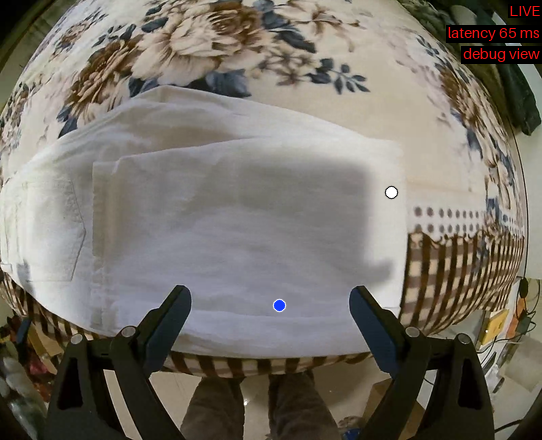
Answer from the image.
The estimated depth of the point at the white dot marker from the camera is 22.7 centimeters.
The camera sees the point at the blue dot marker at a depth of 22.3 centimeters.
